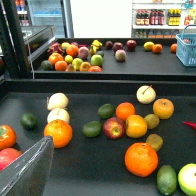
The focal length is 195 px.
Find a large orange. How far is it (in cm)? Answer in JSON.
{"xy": [140, 158], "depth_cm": 54.5}
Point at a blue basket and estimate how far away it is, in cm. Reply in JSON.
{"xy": [194, 49], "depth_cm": 125.6}
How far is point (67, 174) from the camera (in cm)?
58.6
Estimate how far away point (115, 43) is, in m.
1.53
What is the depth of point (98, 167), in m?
0.60
